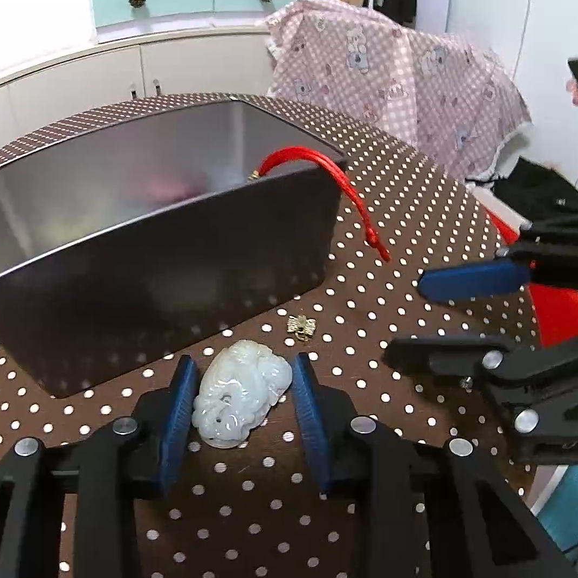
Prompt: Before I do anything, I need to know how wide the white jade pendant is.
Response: 2.8 cm.

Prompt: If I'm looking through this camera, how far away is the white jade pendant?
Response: 11.2 cm.

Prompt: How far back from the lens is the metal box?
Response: 9.3 cm.

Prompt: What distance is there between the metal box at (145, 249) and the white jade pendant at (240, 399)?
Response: 6.0 cm.

